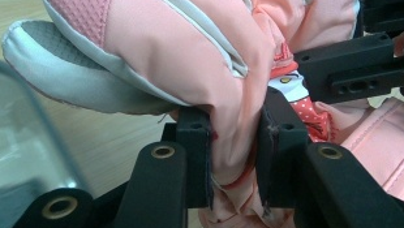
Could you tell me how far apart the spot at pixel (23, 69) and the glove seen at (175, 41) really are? 0.039 m
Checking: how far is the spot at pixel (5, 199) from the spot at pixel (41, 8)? 0.231 m
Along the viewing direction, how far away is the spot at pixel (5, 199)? 0.231 m
